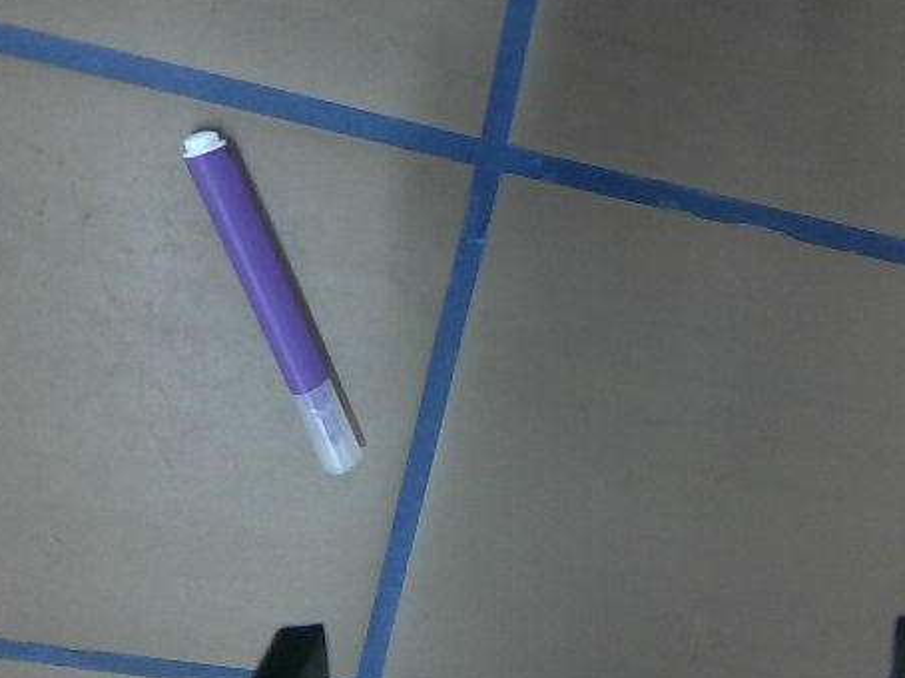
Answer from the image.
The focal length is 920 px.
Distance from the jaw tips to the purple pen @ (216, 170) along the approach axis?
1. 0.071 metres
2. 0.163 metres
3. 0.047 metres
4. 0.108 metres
2.
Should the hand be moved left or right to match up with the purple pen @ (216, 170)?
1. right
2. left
2.
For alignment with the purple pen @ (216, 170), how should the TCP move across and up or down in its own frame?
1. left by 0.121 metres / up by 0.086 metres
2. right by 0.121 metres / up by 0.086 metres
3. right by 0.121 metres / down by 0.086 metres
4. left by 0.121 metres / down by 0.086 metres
1.
